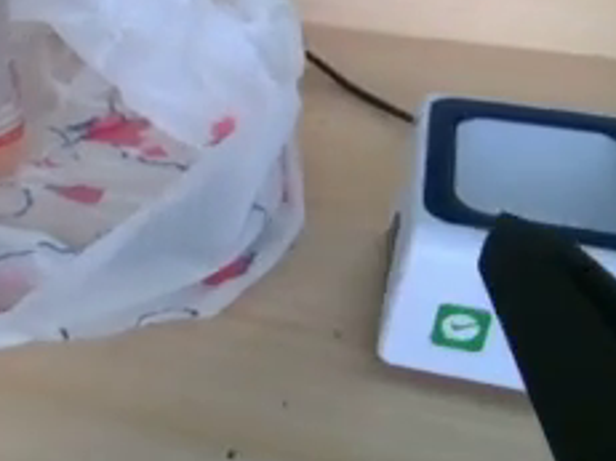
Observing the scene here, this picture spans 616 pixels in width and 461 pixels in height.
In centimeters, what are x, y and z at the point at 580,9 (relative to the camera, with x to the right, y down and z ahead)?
(17.6, -14.9, 67.0)

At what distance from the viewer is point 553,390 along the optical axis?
11.5 cm

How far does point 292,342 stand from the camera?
35.5cm

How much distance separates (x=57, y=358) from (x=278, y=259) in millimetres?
108

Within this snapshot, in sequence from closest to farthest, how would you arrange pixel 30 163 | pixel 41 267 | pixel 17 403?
pixel 17 403, pixel 41 267, pixel 30 163

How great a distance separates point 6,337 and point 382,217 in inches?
8.46

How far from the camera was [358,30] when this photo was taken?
68.1 centimetres

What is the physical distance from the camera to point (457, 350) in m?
0.34

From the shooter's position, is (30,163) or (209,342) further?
(30,163)

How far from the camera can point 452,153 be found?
37.3 cm

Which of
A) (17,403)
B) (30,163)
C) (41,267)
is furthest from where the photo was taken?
(30,163)

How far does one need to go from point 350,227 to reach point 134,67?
0.551 feet

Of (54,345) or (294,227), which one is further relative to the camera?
(294,227)

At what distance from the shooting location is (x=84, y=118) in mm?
498

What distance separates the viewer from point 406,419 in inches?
12.95

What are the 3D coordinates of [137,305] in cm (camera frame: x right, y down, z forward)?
(-6.3, 2.8, 32.4)

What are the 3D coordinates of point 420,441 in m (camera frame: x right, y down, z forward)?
(0.037, 0.074, 0.321)

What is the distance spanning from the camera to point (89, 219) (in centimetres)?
40.8

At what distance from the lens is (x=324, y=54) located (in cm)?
63.9

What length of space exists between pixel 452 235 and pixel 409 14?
38.3 cm

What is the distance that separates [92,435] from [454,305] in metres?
0.14

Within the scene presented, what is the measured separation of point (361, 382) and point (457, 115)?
12.3 cm

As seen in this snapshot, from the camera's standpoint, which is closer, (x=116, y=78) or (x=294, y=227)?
(x=294, y=227)
